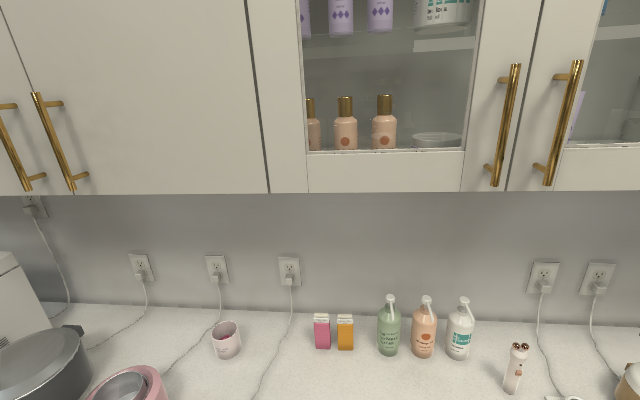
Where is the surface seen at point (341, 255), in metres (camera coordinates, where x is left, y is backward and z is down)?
(-0.070, -0.955, 0.181)

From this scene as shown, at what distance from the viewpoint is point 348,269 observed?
972 mm

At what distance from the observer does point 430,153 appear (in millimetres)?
473

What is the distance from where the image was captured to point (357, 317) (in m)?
1.030

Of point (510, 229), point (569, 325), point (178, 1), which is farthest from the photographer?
point (569, 325)

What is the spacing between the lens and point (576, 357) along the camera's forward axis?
845 millimetres

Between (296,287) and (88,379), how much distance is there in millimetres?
639

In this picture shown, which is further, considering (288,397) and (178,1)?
(288,397)

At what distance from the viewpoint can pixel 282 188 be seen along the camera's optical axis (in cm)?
52.6

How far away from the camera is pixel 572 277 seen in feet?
2.923

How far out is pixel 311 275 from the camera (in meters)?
0.999

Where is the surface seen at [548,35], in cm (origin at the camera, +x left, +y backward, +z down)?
(-30.8, -39.6, -22.2)

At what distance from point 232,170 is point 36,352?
31.25 inches

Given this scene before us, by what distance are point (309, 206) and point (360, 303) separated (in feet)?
1.313

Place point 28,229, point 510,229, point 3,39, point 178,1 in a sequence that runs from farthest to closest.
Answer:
point 28,229, point 510,229, point 3,39, point 178,1

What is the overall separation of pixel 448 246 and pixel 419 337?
0.280 metres

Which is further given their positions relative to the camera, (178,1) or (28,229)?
(28,229)

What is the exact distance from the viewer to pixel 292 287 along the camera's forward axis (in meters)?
1.028

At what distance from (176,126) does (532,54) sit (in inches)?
21.93

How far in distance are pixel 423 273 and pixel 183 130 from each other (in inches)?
31.60

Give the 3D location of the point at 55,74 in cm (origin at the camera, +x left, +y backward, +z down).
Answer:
(44.5, -49.4, -21.1)

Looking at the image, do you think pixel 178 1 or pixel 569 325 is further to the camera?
pixel 569 325

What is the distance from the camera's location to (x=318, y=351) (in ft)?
2.984
